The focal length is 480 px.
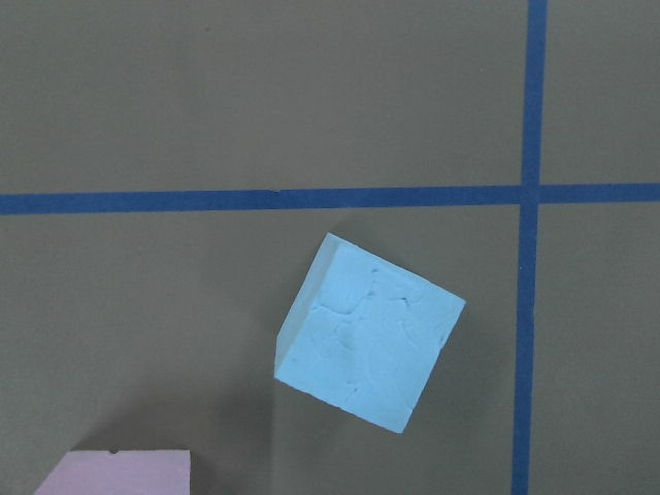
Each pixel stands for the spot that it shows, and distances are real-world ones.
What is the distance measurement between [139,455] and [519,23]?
29.4cm

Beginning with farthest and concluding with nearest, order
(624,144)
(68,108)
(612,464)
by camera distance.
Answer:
1. (612,464)
2. (624,144)
3. (68,108)

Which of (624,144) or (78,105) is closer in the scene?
(78,105)

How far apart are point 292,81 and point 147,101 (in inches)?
2.78

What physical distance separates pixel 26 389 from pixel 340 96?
0.216m

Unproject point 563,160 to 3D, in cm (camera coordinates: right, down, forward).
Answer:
(12.3, -4.7, 25.2)

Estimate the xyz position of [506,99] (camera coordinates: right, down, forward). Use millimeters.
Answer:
(91, -77, 246)

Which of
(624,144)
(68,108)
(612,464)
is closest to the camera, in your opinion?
(68,108)

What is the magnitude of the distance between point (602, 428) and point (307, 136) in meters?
0.232

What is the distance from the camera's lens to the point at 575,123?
0.820 feet

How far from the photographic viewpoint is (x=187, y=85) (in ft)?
0.762

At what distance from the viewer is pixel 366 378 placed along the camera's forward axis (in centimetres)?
19.4

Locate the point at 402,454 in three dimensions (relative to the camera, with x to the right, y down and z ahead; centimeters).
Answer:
(4.0, 11.2, 26.2)

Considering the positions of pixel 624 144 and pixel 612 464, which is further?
pixel 612 464

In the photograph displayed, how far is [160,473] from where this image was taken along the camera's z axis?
0.758ft

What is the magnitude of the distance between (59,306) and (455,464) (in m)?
0.225

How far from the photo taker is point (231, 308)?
246 mm

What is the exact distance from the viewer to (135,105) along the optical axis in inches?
9.10

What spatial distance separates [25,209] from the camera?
0.232 m

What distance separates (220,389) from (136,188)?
0.111 meters

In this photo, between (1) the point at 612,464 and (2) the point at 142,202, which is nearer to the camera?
(2) the point at 142,202

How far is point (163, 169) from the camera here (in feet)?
0.773

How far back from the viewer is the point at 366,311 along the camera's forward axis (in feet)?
0.630
